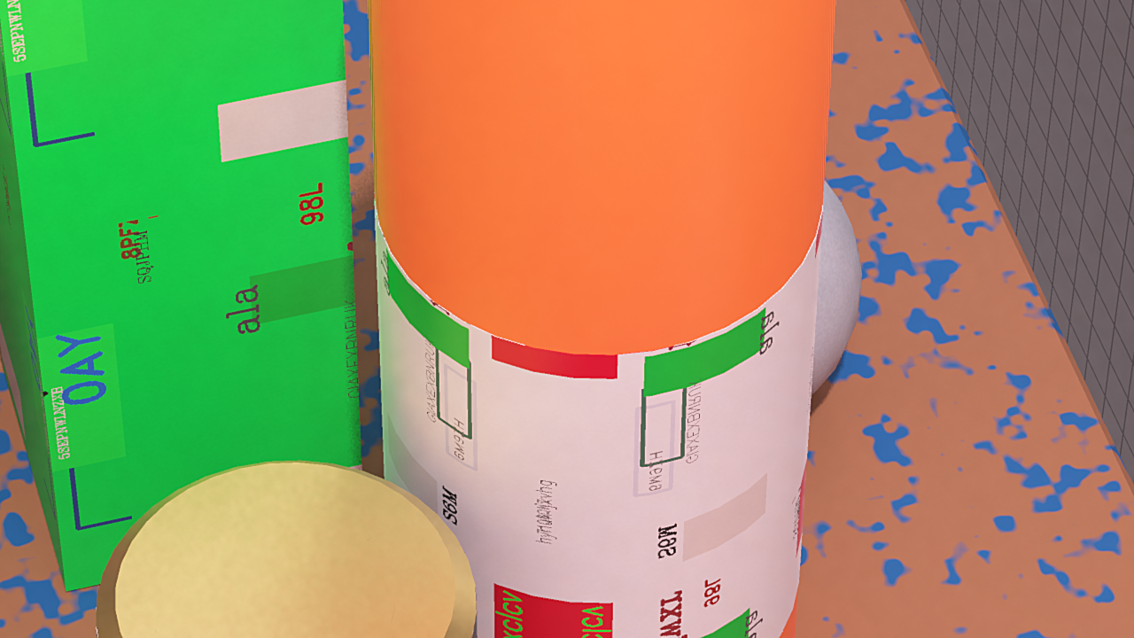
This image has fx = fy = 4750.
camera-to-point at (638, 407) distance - 91 centimetres
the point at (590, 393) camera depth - 91 centimetres
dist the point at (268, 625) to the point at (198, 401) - 12 centimetres
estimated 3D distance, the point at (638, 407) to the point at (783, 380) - 4 centimetres
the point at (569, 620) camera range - 96 centimetres
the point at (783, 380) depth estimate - 94 centimetres
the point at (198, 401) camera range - 103 centimetres
